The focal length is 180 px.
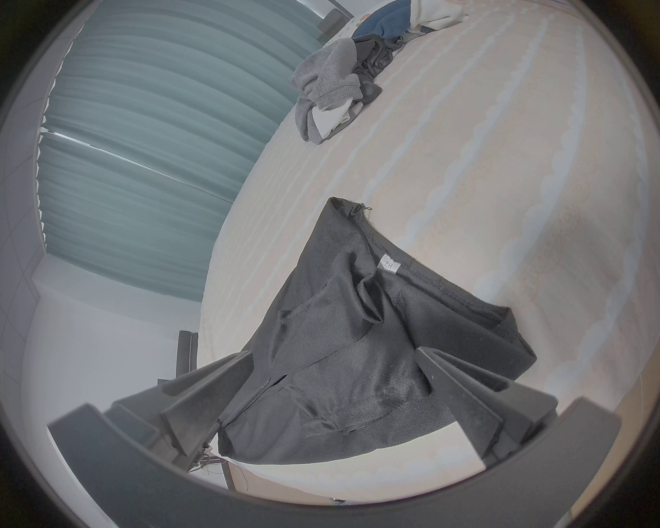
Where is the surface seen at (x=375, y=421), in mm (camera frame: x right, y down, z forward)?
(33, 112, 100)

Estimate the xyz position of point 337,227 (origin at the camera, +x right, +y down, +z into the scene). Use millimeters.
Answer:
(8, -39, 189)

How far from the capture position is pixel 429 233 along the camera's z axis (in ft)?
0.426

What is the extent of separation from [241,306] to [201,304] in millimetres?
2480

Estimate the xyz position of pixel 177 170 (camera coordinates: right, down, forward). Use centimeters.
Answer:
(-126.3, -77.5, 108.8)

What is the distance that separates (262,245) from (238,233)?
13.07 inches

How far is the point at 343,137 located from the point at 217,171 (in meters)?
1.485

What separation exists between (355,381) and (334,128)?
38.2cm

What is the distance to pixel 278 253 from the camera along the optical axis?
31.7 cm

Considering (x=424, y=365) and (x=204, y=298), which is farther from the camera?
(x=204, y=298)

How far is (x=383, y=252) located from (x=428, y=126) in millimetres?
153

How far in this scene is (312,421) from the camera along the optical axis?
136 mm

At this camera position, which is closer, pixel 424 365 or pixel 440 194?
pixel 424 365

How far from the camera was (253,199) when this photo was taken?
24.77 inches

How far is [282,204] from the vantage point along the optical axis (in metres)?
0.377

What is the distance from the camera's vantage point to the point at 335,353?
14.5cm

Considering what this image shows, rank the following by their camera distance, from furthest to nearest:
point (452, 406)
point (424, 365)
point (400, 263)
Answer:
point (400, 263)
point (424, 365)
point (452, 406)

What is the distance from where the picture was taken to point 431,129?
0.146 metres

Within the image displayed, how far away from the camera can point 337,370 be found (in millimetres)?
141

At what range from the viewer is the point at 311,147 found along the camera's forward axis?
36.2 cm

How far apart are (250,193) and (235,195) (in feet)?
3.007

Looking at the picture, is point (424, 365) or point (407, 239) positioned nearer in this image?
point (424, 365)

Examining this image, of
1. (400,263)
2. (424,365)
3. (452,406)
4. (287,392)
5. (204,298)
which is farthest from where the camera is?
(204,298)
